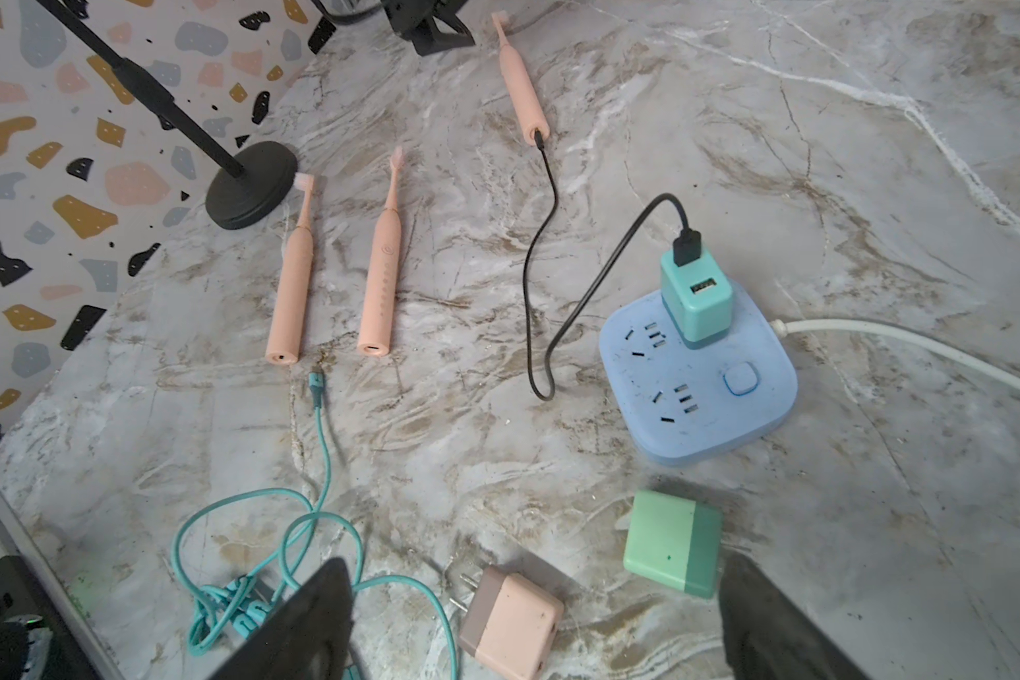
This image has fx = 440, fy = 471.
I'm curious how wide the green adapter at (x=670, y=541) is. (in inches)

about 1.8 inches

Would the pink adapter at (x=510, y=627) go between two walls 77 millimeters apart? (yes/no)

yes

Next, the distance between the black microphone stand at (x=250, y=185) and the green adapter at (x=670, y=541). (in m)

about 0.541 meters

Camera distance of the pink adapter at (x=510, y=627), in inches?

about 9.2 inches

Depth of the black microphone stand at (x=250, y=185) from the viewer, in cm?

about 50.1 centimeters

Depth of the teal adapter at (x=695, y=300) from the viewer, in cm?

about 22.7 centimeters

